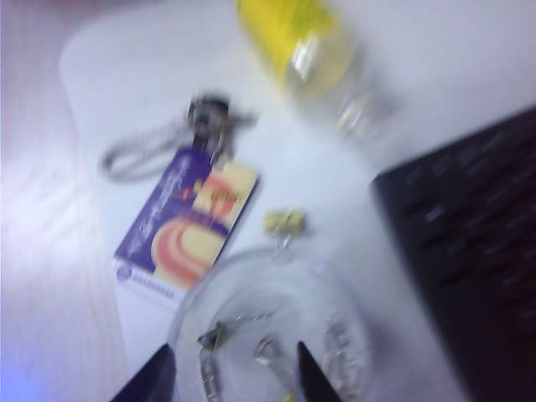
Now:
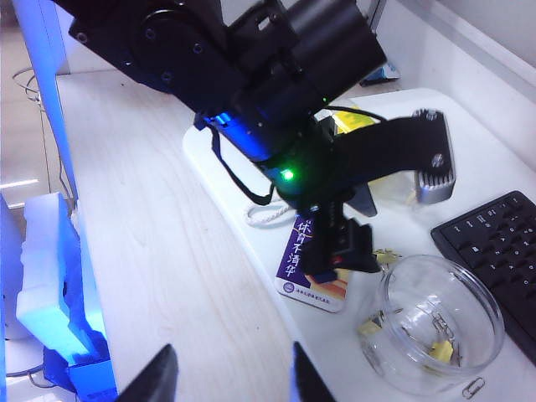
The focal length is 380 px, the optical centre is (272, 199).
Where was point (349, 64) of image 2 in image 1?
moved
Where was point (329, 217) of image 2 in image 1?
moved
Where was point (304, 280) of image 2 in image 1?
[149, 261]
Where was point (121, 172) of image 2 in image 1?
[21, 107]
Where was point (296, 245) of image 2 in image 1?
[154, 211]
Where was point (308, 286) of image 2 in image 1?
[152, 270]
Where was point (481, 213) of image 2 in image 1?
[465, 149]
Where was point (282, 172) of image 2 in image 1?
moved
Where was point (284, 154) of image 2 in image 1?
moved
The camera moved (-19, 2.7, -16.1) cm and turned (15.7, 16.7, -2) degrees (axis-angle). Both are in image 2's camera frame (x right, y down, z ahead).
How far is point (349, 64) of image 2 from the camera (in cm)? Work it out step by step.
Same point in image 1: it moved, so can't triangulate
Estimated depth ~ 20.8 cm
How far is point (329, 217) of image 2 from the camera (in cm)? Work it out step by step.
Same point in image 1: it moved, so can't triangulate
Estimated depth ~ 28.3 cm
